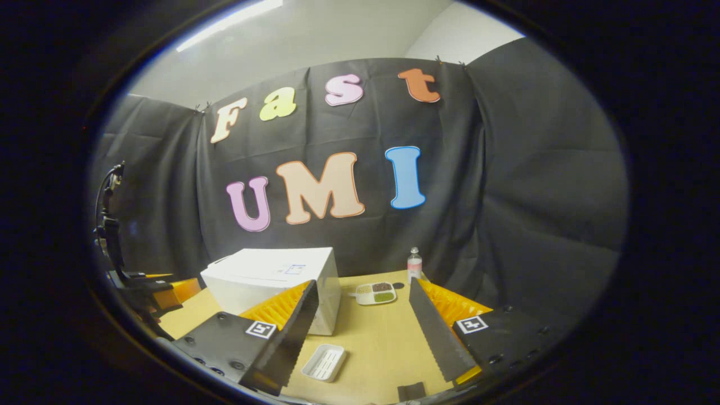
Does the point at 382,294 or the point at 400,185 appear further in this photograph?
the point at 400,185

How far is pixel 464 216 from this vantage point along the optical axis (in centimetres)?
78.5

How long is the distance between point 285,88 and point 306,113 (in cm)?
26.9

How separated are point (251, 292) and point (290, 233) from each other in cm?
45.1

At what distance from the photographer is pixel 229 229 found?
80.9cm

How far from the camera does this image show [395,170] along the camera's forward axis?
2.536 feet

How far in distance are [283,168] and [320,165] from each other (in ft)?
0.599

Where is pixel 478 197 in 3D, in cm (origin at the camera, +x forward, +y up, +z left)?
(75.2, 5.5, -58.4)

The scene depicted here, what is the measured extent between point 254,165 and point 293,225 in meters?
0.400

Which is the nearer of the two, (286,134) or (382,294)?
(382,294)

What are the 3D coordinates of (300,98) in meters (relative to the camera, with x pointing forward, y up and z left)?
(0.734, 0.637, 0.305)

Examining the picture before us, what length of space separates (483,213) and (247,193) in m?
1.187

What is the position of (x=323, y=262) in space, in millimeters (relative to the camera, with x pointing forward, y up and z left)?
(528, -192, 112)

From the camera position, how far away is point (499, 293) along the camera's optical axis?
23.70 inches

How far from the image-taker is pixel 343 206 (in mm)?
799

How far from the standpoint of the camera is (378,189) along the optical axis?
789 millimetres

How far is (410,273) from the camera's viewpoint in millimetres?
677

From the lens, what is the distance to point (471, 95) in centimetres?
66.1

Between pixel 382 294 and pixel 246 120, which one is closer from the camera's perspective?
pixel 382 294

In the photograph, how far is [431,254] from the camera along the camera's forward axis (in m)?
0.826

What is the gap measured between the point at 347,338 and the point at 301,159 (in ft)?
2.694
